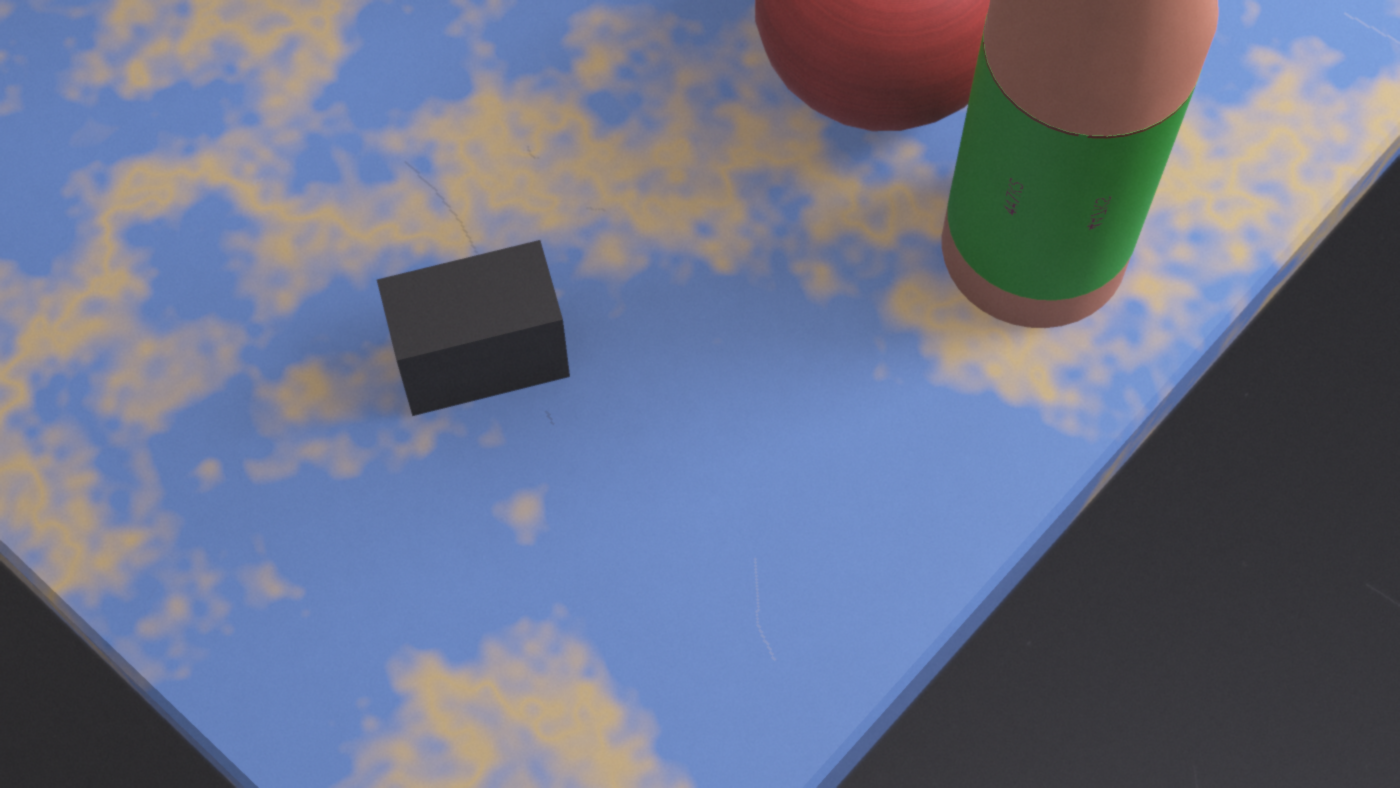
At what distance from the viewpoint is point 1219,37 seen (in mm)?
573

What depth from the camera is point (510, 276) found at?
0.507m

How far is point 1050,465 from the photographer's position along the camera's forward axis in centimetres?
52.0

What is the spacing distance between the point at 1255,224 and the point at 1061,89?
0.126 meters

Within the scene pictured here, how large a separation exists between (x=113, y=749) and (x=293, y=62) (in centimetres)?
98.1

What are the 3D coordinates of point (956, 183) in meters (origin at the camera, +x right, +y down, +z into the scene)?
(0.061, -0.050, 0.515)

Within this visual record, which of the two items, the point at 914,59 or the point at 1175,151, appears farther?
the point at 1175,151

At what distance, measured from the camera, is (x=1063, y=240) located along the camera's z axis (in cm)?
49.6

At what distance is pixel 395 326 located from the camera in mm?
501

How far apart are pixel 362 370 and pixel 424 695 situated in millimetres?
85

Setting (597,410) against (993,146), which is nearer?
(993,146)

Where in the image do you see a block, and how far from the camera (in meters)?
(475, 327), 0.501 meters

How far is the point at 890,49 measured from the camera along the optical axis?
513 mm

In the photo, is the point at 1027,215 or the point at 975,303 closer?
the point at 1027,215

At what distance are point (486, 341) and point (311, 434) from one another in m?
0.054

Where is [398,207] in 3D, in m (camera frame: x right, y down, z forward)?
(-0.077, -0.047, 0.551)

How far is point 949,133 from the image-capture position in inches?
22.05

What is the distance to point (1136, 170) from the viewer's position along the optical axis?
0.473m
